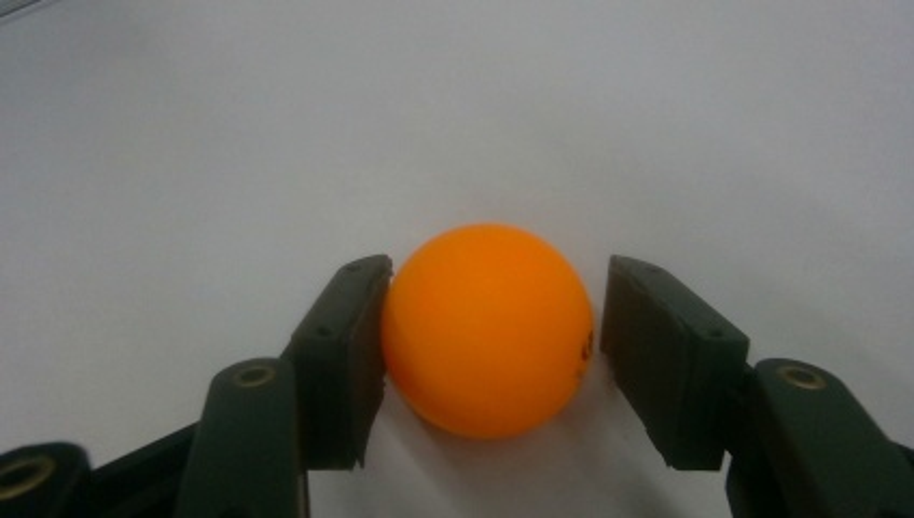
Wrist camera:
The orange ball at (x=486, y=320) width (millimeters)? Something like 34 mm.
